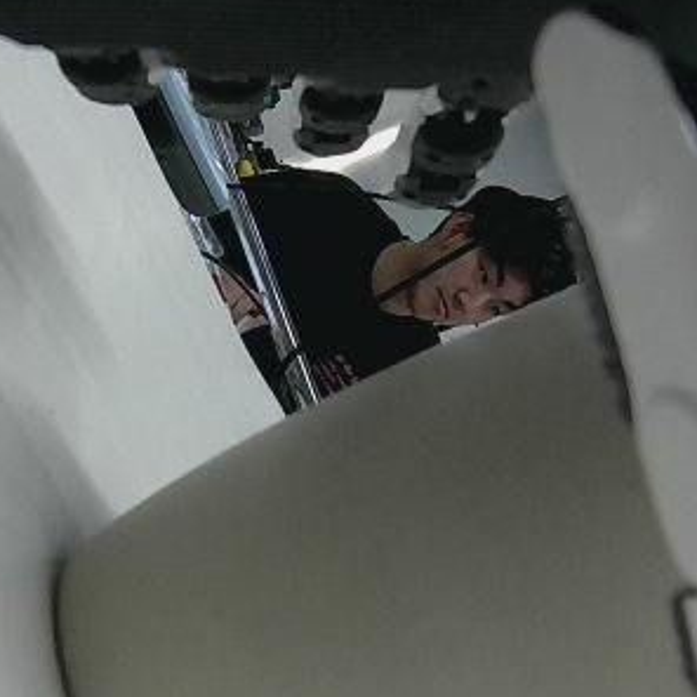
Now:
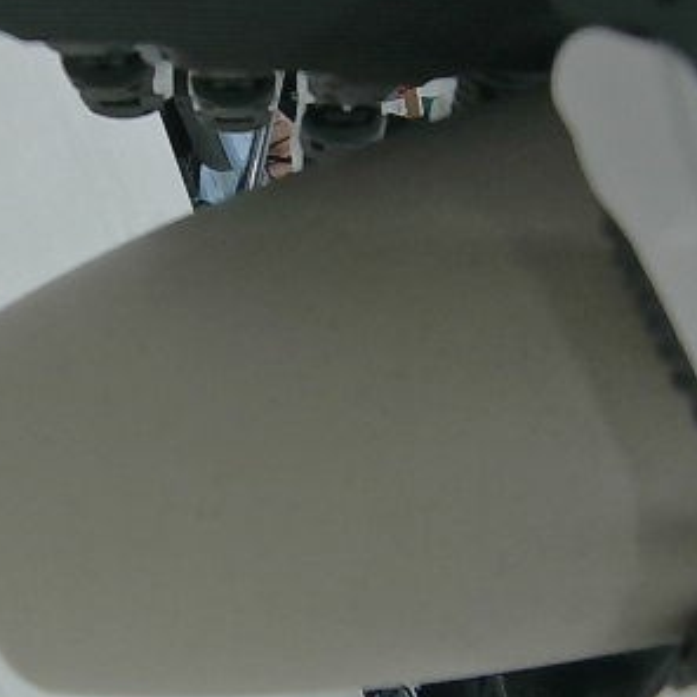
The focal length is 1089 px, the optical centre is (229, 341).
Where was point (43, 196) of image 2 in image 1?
[150, 309]
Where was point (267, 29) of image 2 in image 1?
on the gripper
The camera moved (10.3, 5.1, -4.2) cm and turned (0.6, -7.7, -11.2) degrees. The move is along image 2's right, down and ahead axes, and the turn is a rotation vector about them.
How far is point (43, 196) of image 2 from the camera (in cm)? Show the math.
Match in image 1: (150, 309)
Lens distortion: small
Without the rotation = (150, 309) rotated by (-0.6, 7.7, 11.2) degrees = (302, 320)
Disparity in x = 302 - 43 = 259 px
Pixels from centre = 302 - 229 = 73 px
Depth = (focal length × move right - pixels from centre × move ahead) / disparity = (1089 × 10.3 - 73 × (-4.2)) / 259 = (11216.7 - (-306.6)) / 259 = 11523.3 / 259 = 44.5 cm
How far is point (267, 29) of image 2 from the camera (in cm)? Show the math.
Match in image 1: it moves with the camera, so can't triangulate
Depth by eye ≈ 9.6 cm
